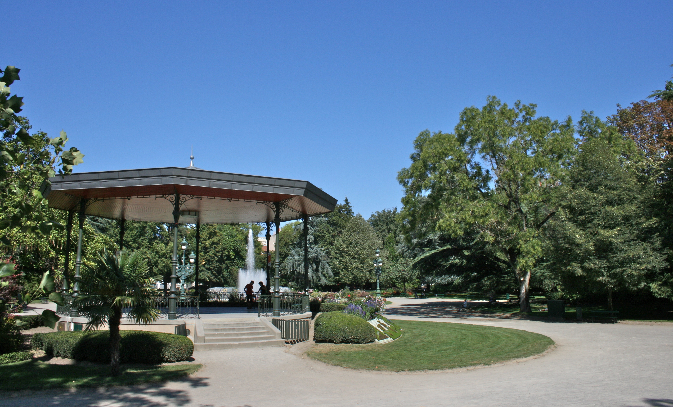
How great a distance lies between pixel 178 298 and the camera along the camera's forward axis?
16.7 meters

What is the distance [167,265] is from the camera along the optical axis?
5675 centimetres

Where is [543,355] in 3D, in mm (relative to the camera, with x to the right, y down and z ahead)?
(6303, 4628, 13742)

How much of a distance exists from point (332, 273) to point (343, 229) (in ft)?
40.5

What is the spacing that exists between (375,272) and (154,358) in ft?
148

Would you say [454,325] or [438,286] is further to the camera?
[438,286]

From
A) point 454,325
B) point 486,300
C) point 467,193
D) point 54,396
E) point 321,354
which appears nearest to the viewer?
point 54,396

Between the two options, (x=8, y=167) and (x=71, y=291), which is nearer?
(x=8, y=167)

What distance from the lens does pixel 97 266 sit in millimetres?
10125

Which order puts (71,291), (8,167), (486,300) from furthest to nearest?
(486,300) > (71,291) > (8,167)

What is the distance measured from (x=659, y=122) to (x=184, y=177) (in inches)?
1633

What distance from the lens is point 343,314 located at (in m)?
16.2

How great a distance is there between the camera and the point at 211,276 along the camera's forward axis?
195 feet

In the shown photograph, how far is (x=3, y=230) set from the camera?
2516 cm

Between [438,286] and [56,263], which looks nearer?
[56,263]

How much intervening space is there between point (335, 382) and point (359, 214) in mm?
58858

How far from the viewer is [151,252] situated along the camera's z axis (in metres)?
56.4

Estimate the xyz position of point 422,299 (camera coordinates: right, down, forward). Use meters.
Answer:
(9.34, 10.40, 48.88)

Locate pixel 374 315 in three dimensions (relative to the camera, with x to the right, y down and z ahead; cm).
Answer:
(158, 468, 1883)

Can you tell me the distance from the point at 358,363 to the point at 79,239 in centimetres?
1301

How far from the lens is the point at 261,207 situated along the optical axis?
21.0 m

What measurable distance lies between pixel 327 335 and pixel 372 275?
41.1 metres

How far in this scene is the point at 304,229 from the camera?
67.4ft
